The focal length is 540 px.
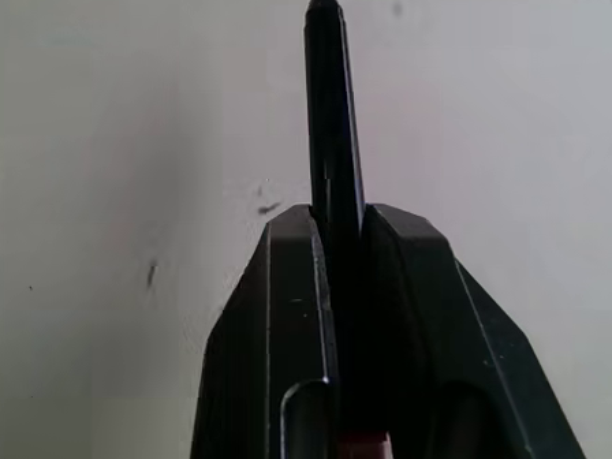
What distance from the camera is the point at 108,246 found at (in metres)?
0.114

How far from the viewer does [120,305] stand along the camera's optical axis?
0.108m

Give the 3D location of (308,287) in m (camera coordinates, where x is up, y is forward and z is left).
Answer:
(-0.007, 0.068, 0.000)

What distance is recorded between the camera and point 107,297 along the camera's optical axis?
4.26 inches

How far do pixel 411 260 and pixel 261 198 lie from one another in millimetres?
62

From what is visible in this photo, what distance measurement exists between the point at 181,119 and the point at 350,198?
2.38 inches

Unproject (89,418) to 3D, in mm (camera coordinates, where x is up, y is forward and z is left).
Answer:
(-34, 95, 39)

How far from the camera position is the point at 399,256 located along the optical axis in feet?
0.240

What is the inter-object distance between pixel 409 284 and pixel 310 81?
0.158 ft

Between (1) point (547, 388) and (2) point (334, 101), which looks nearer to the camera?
(1) point (547, 388)

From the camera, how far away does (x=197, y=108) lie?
0.133 meters

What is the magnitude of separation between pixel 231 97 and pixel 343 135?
0.053 meters

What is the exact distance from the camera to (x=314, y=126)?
3.76 inches

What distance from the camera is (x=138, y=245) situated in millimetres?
115

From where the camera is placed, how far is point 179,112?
0.131 m

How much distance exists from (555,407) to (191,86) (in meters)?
0.107

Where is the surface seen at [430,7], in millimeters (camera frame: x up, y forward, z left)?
(70, 169, -39)

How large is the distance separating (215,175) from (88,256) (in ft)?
0.114

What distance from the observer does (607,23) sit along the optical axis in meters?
0.193

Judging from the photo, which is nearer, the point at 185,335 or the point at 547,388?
the point at 547,388
